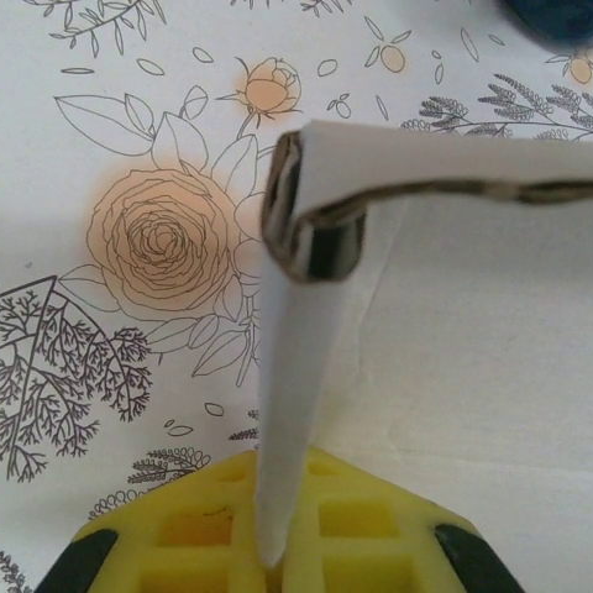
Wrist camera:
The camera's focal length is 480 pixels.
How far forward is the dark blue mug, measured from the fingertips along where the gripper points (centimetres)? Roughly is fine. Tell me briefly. About 13 cm.
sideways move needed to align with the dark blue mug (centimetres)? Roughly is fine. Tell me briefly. Probably 10 cm to the right.
